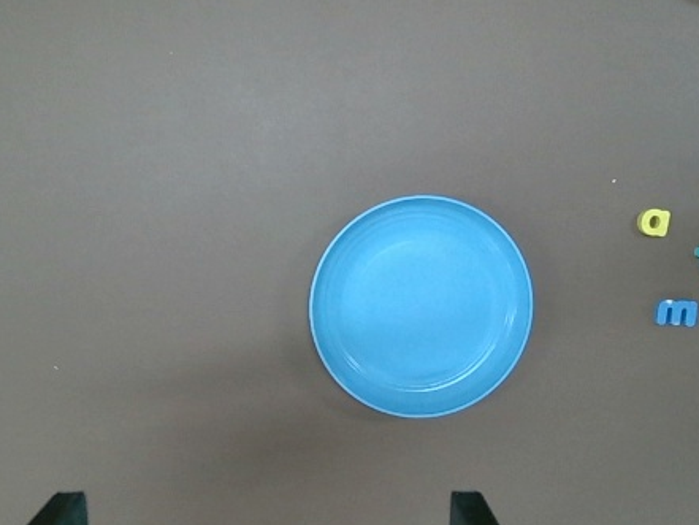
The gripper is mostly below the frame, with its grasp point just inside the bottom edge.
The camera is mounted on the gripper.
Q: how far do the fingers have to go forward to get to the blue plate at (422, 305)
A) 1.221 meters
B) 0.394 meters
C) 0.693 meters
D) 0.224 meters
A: B
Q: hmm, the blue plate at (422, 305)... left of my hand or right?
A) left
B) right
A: B
